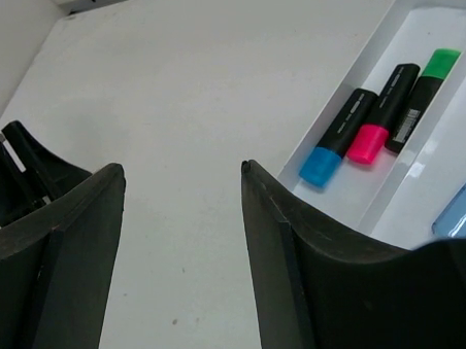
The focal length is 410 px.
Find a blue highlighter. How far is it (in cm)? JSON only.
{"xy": [333, 145], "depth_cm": 36.7}
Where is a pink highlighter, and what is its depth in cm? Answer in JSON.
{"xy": [372, 135], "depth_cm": 35.1}
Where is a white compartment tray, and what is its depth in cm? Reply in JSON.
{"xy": [391, 201], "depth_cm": 33.0}
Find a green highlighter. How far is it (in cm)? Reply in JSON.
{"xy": [440, 63], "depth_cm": 35.4}
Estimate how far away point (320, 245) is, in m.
0.072
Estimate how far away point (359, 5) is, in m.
0.462
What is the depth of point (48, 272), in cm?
7.3
